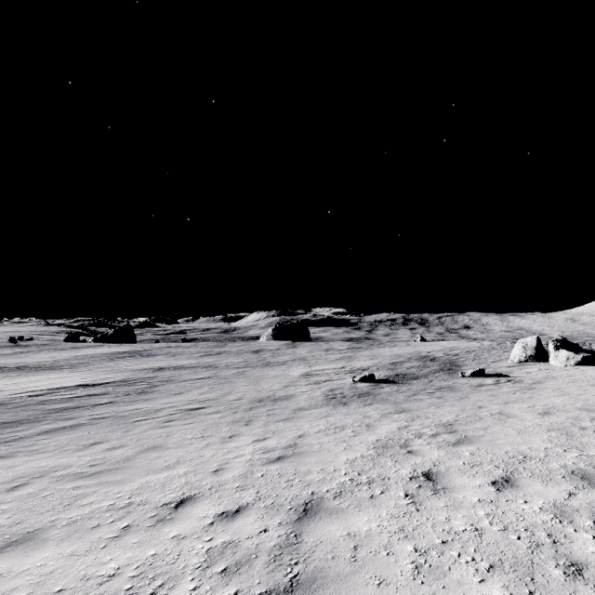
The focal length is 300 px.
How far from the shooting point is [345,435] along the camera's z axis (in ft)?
26.6

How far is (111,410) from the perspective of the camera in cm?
1362

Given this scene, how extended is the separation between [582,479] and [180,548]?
571 centimetres

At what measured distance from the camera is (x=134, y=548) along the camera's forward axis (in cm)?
377

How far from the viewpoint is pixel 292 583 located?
9.51 ft

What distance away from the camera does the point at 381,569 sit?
2947 millimetres

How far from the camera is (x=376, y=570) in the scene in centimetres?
294

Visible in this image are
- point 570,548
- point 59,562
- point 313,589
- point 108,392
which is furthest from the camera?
point 108,392

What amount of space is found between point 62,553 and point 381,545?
4.01m

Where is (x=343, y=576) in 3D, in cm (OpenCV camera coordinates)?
(45, 273, 291)

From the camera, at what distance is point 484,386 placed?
15273 millimetres

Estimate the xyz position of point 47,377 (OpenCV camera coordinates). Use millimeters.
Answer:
(-21986, 7083, 26203)

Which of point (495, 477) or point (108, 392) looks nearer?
point (495, 477)

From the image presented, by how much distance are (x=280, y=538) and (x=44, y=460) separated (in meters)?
7.61

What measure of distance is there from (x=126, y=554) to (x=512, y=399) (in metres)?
13.0

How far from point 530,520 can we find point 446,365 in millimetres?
24436

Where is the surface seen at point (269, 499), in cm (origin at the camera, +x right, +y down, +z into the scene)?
(-45, 322, 474)

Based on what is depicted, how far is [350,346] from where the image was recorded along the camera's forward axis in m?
51.2

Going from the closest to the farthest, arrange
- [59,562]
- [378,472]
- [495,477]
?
[59,562]
[495,477]
[378,472]

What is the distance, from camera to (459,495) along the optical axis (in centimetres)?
427

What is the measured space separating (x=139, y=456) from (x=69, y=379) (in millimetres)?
22446

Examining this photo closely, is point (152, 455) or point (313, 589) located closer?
point (313, 589)

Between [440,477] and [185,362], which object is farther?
[185,362]
